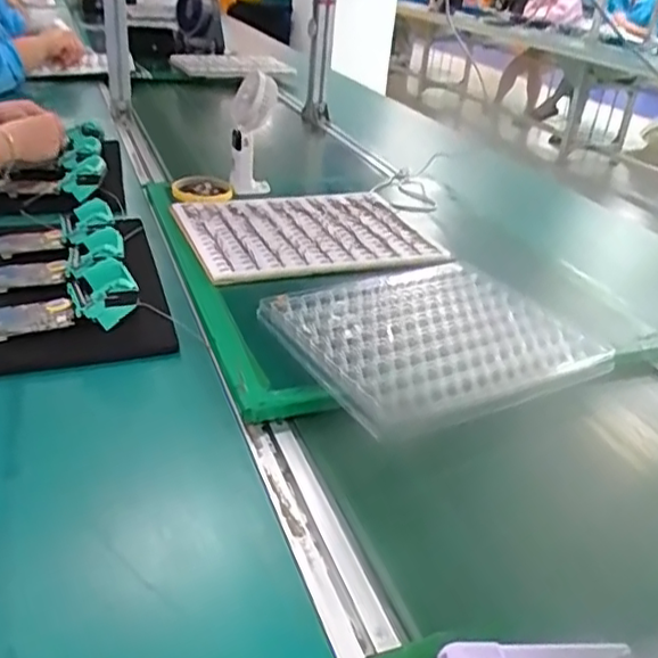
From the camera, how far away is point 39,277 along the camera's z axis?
0.792 meters

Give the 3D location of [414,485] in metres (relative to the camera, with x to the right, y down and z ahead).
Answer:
(0.071, 0.130, 0.556)

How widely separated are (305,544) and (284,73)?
7.668ft

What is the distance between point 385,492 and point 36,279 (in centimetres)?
49.5

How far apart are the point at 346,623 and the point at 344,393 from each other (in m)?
0.220

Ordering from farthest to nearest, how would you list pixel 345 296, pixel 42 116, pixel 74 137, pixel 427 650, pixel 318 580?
pixel 74 137 > pixel 42 116 > pixel 345 296 > pixel 318 580 > pixel 427 650

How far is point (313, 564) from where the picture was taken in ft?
1.489

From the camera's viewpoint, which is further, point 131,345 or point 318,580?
point 131,345

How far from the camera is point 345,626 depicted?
16.53 inches

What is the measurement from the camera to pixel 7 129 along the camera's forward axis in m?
1.238

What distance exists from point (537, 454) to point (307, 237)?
1.545 feet

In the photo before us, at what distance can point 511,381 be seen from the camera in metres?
0.637

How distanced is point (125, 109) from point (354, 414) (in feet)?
5.466

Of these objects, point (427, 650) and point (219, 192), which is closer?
point (427, 650)

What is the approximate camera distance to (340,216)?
3.295ft

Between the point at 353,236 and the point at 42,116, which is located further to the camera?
the point at 42,116

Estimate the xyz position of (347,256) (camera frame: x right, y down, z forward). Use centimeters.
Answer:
(2.5, -9.6, 88.7)

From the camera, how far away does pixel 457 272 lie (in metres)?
0.833

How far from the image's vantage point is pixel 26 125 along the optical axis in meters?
1.245

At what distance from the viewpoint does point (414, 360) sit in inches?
24.95

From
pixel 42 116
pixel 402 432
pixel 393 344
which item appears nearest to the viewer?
pixel 402 432

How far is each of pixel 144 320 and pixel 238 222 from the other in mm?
303

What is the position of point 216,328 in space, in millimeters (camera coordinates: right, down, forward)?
(-118, -1, 705)
